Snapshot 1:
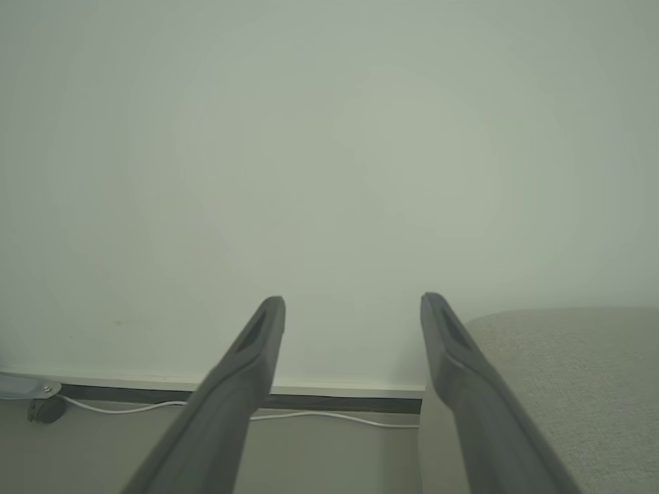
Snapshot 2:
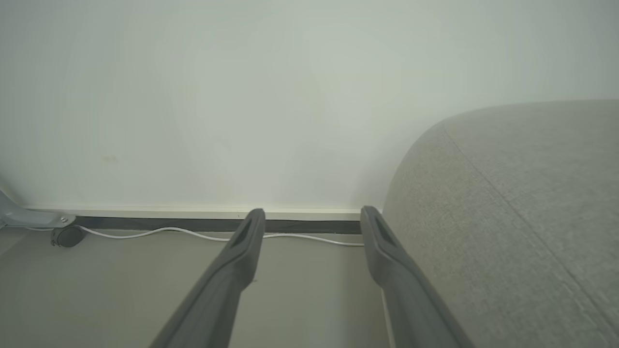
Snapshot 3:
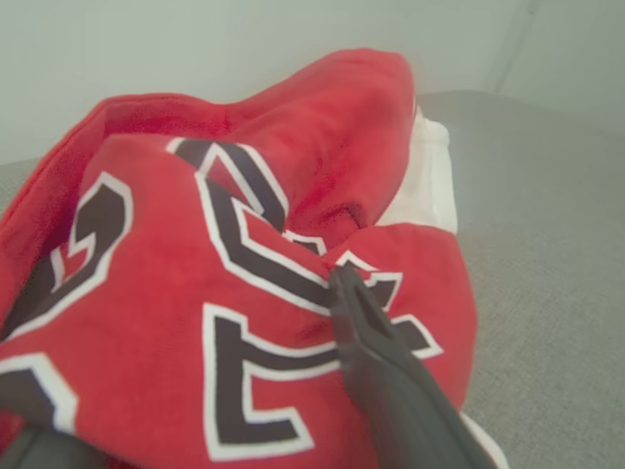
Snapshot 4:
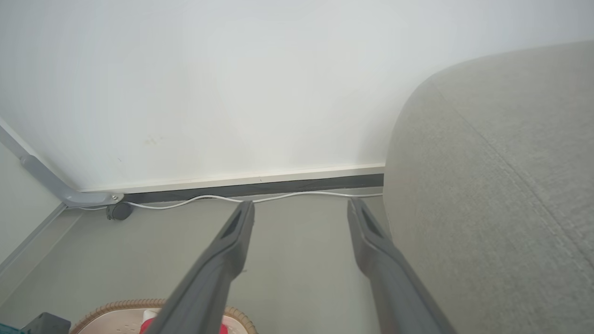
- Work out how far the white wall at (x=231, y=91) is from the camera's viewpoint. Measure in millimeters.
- Approximately 500 millimeters.
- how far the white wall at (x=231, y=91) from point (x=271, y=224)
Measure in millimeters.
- Approximately 321 millimeters.
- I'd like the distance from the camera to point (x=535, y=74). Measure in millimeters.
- Approximately 207 millimeters.
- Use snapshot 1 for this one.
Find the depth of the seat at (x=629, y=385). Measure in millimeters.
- Approximately 259 millimeters.
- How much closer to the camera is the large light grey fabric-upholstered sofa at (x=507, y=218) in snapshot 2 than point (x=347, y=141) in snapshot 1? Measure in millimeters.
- 344 millimeters.
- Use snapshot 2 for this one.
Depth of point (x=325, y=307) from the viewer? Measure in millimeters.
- Approximately 433 millimeters.
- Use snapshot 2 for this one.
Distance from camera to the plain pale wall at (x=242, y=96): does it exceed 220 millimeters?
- Yep.
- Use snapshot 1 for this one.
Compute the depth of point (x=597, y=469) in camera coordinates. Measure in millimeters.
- Approximately 206 millimeters.
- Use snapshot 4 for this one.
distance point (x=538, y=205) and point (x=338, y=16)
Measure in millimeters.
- Approximately 394 millimeters.
